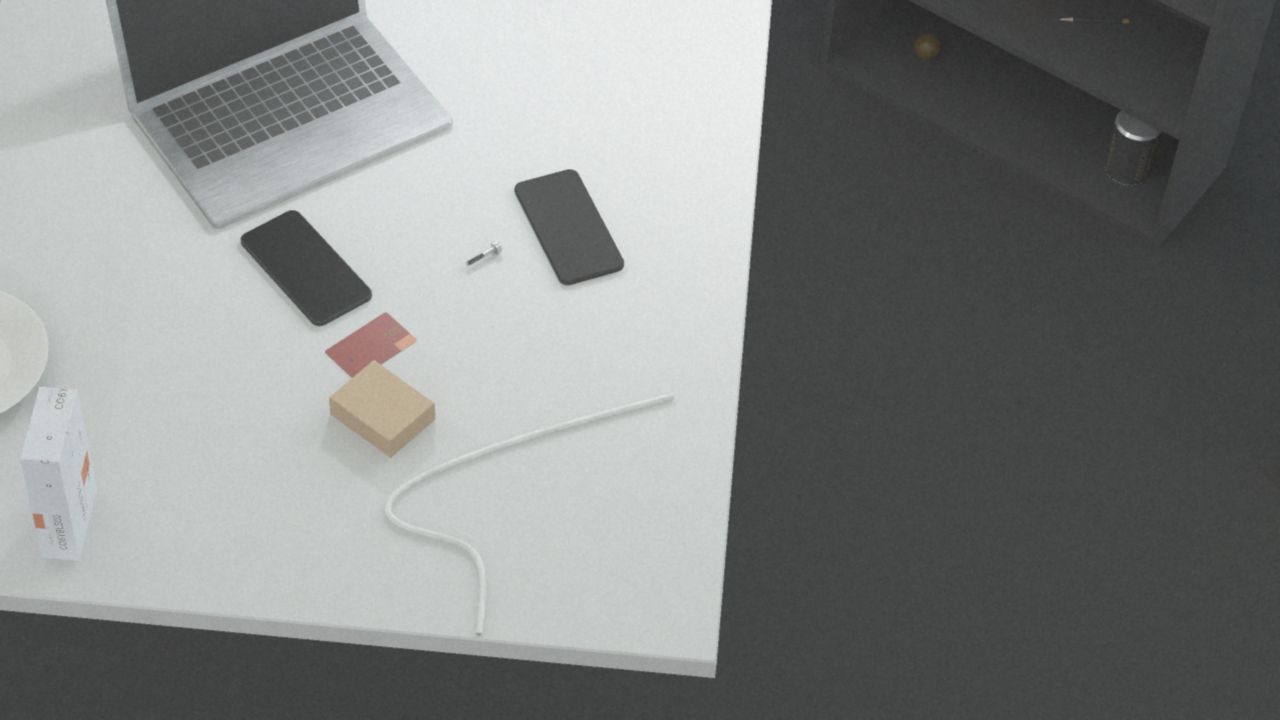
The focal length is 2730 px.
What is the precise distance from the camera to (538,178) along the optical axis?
10.127ft

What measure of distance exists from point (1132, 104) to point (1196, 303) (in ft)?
1.079

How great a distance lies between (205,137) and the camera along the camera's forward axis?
10.173 ft

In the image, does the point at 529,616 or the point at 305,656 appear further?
the point at 305,656

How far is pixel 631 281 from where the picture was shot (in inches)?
118.33

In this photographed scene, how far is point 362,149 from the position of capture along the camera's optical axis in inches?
122.04

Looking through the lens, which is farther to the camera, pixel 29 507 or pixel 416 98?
pixel 416 98

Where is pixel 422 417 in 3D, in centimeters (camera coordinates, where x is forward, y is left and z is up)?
(284.6, 22.6, -6.0)

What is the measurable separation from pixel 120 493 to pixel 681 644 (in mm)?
598

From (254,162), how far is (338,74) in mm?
166

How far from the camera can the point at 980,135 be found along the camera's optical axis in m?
4.397

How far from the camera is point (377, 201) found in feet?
10.060

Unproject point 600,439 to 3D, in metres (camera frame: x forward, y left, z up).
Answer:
(2.865, 0.041, -0.083)

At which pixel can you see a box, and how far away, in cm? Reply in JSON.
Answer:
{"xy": [382, 408], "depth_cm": 284.3}

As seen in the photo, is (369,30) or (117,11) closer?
(117,11)

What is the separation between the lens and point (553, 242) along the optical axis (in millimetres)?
3026

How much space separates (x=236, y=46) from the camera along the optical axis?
10.345 ft

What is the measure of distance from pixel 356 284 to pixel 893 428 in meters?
1.266
